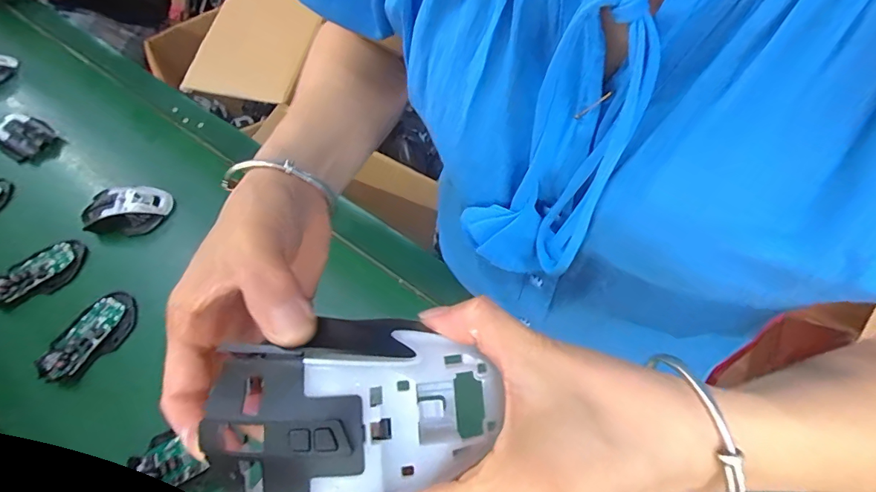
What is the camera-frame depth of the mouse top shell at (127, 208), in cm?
60.5
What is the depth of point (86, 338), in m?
0.50
